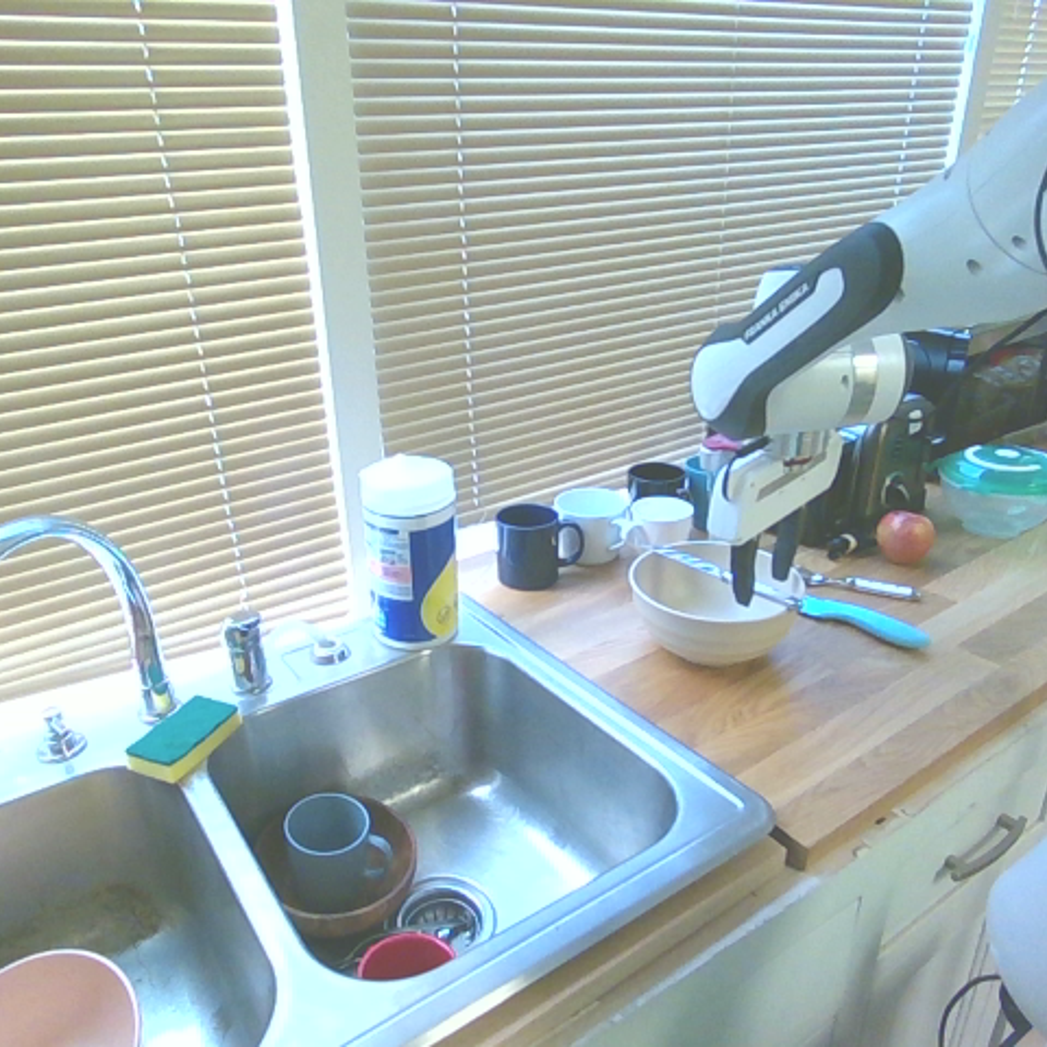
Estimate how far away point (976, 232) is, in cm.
49.4
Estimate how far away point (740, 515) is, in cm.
82.3
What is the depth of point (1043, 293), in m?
0.500
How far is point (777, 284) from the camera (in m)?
0.775
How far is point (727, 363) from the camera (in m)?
0.696
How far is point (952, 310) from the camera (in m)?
0.535
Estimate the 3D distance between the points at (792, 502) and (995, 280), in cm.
40.7
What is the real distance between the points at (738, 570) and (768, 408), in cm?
24.8
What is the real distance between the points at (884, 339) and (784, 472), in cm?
18.7
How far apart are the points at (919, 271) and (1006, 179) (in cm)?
7.5
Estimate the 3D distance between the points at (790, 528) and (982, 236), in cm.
48.1
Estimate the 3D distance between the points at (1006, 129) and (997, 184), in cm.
2.8
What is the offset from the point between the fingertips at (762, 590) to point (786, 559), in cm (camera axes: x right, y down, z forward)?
2.9, -3.3, 0.6
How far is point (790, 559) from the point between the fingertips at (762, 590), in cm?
4.6
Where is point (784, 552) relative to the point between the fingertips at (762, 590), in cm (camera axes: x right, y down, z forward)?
2.6, -4.1, 0.5
